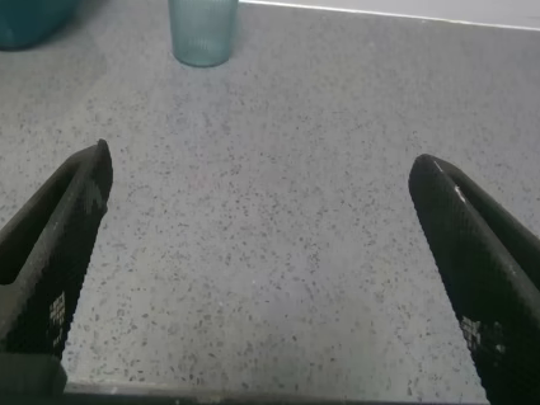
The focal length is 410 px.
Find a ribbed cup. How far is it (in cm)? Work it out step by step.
Pixel: (205, 17)
Endpoints: (169, 7), (236, 7)
Size in the image = 236 - 169 = 67 px
Actual size: about 7.3 cm
Depth = focal length * actual size / size in the image = 410 * 7.3 / 67 = 44.7 cm
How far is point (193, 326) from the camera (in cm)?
26.9
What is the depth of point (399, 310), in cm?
28.5
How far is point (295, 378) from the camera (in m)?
0.25
